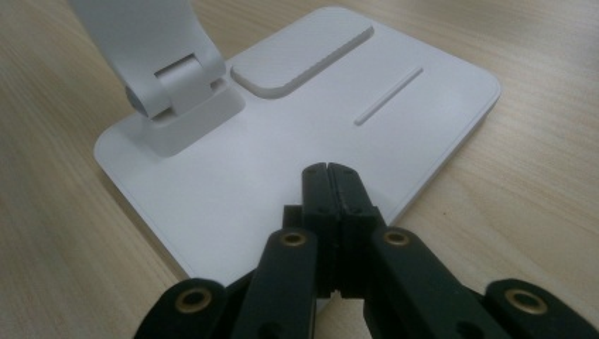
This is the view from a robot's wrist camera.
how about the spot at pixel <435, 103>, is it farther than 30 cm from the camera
No
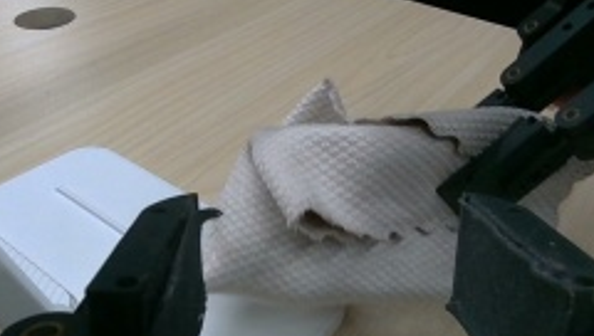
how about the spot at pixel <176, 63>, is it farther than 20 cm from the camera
Yes
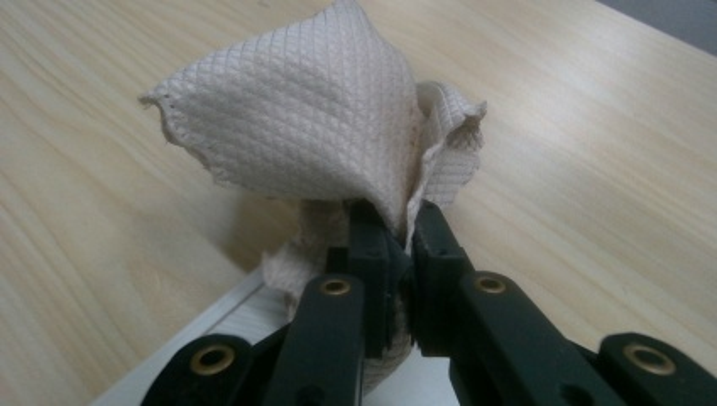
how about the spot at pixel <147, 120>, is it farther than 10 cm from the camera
Yes
